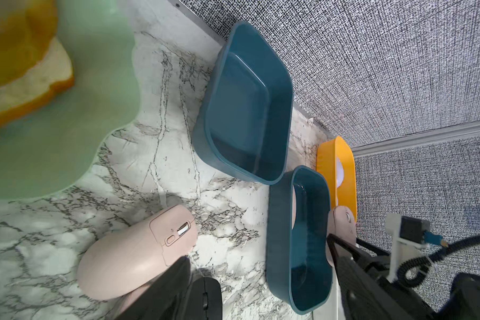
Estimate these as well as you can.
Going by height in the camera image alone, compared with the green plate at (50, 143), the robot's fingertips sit lower.
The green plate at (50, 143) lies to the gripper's left.
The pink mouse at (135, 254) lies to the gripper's left.
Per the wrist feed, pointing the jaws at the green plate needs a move up.
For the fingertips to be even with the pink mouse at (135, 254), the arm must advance 2.1 inches.
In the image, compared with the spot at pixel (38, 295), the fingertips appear higher.
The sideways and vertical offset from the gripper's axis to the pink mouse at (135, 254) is 4.7 inches to the left and 2.4 inches down.
